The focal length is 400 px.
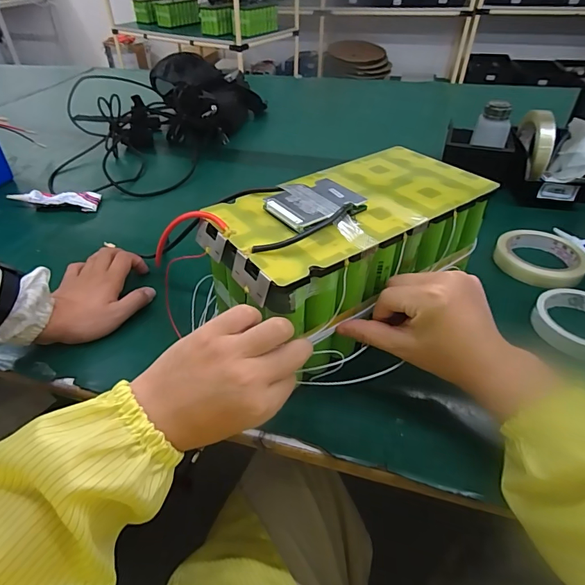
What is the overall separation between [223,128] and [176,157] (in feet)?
0.425

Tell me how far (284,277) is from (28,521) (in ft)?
0.720

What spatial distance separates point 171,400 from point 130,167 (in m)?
0.676

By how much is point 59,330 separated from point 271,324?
261 mm

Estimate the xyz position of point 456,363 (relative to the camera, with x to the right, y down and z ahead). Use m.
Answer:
(0.126, 0.054, 0.319)

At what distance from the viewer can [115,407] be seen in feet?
0.875

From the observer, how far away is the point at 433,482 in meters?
0.330

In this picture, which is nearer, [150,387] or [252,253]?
[150,387]

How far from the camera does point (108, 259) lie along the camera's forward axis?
48.9cm

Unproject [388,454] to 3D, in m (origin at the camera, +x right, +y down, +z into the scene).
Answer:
(0.079, 0.134, 0.345)

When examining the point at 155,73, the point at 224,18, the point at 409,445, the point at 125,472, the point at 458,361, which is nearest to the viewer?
the point at 125,472

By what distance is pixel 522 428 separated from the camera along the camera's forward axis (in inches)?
11.81

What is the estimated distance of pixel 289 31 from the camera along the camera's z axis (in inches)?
86.68

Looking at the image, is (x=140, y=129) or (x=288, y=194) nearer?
(x=288, y=194)

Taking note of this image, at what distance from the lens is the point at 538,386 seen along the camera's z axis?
1.006 ft

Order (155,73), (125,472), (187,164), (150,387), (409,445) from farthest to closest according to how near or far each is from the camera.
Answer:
(155,73)
(187,164)
(409,445)
(150,387)
(125,472)

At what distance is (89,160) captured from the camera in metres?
0.799

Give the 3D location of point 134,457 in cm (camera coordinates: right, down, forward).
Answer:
(-10.1, 10.5, 25.6)

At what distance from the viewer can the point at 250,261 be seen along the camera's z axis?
0.315m

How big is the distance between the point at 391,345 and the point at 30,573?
0.286 metres

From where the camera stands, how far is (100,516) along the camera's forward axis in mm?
255

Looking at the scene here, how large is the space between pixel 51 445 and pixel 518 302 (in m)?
0.525

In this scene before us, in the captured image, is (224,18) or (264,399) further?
(224,18)
